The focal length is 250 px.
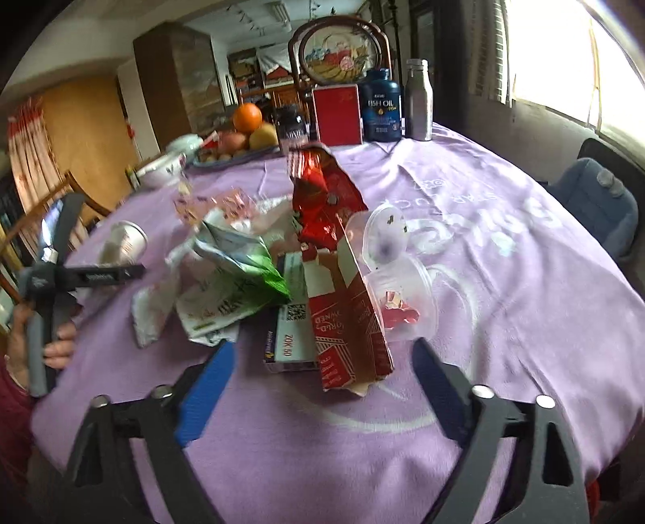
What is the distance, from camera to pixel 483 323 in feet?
0.502

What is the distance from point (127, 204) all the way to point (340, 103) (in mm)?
573

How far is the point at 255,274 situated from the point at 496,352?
0.166 metres

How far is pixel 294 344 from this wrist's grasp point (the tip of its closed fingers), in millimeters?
27

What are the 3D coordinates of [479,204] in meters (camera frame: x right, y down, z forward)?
(0.202, -0.091, 0.267)

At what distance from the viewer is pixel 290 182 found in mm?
367

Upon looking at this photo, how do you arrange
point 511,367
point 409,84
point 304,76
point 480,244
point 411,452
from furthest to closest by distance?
point 304,76 > point 409,84 > point 480,244 > point 511,367 > point 411,452

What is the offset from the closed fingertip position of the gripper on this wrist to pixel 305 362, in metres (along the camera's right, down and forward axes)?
(-0.012, 0.015, 0.012)

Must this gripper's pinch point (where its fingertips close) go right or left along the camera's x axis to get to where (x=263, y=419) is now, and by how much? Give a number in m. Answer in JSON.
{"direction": "left", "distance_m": 0.037}

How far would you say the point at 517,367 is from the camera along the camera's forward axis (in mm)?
121

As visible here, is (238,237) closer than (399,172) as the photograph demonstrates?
Yes

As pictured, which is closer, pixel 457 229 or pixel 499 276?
pixel 499 276

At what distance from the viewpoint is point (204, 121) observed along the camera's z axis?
2.091 m

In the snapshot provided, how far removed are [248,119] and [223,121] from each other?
8.365ft

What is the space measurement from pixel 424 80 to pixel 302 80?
0.302 meters

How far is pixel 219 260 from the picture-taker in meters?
0.145

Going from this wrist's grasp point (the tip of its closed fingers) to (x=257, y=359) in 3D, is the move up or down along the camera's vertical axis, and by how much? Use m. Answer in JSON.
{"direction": "down", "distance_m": 0.021}

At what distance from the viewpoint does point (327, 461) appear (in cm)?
10.3

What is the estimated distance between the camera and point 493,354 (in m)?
0.133

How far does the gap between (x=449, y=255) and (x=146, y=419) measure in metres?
0.240

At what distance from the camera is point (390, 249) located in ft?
0.647

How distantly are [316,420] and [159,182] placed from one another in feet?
2.062

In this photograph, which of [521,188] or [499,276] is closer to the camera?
[499,276]

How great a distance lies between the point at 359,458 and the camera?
10.1 cm

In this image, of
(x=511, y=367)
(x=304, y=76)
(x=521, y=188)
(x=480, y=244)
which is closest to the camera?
(x=511, y=367)

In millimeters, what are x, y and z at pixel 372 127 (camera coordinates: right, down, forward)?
(111, -331, 481)

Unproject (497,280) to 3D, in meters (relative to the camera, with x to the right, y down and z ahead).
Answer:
(0.152, 0.005, 0.178)
